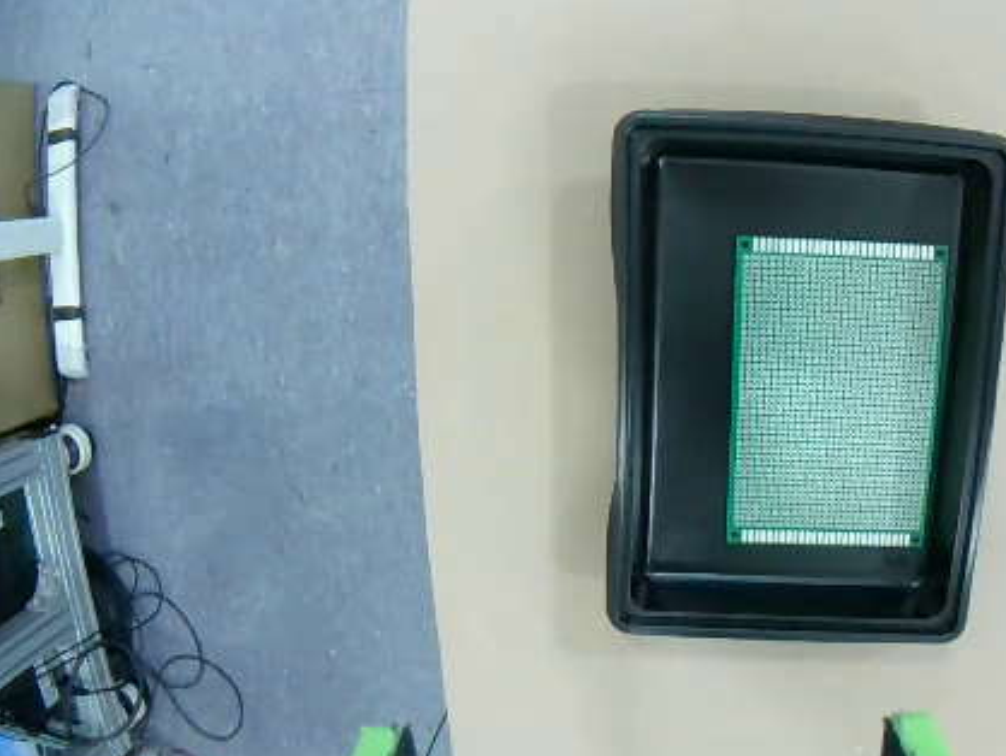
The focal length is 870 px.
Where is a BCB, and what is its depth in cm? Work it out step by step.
Location: (838, 391)
Edges: (833, 545), (844, 239)
Size in pixels = sqrt((844 - 833)**2 + (545 - 239)**2) = 306 px
True size ~ 11.7 cm
Distance = focal length * true size / size in pixels = 870 * 11.7 / 306 = 33.3 cm
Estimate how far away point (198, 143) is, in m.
1.152
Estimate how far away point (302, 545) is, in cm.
134.3
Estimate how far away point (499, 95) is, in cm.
28.8
